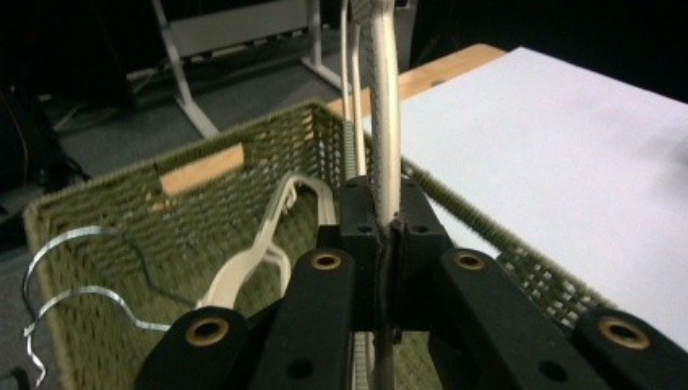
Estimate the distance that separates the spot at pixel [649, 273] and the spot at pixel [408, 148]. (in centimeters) 30.5
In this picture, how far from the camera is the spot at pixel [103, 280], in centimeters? 32.0
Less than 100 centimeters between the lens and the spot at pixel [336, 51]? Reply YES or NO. NO
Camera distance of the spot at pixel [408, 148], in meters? 0.505
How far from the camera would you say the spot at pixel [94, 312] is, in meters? 0.258
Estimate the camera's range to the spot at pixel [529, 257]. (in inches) 9.2
